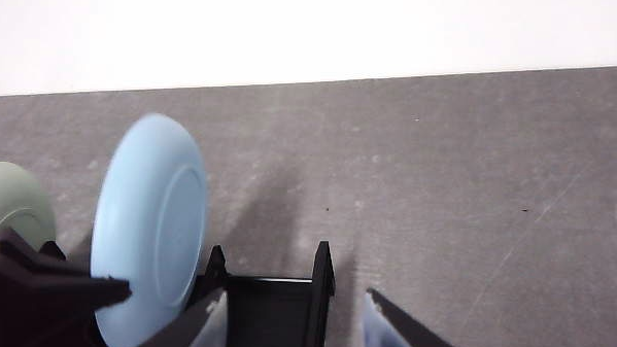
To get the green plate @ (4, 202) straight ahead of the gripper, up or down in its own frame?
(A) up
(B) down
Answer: B
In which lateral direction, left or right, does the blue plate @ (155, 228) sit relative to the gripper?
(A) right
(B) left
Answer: B
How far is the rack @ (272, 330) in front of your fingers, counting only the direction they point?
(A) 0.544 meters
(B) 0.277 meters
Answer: B
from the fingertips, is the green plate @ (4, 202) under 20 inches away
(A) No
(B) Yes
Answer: B
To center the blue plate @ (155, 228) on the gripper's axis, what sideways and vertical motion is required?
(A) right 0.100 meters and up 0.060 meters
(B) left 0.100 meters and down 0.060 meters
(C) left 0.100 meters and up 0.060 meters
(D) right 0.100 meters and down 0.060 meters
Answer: B
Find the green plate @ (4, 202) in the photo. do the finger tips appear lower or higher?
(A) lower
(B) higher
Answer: A
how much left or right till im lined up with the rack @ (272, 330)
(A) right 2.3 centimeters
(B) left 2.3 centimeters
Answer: B
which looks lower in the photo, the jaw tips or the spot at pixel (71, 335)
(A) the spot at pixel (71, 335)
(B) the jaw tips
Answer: A
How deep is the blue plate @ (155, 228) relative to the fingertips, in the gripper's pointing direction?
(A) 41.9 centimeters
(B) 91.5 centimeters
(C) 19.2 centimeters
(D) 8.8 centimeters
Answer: C
